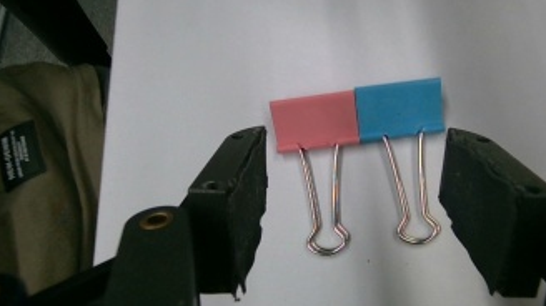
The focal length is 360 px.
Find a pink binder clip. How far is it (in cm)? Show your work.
Position in the image: (315, 123)
Edge pixels: (311, 97), (333, 254)
Size in the image = sqrt((333 - 311)^2 + (254 - 97)^2) = 159 px
True size: about 7.3 cm
Distance from the camera = focal length * true size / size in the image = 360 * 7.3 / 159 = 16.5 cm
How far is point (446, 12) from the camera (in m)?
0.206
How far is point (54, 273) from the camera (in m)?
0.226
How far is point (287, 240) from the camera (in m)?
0.169
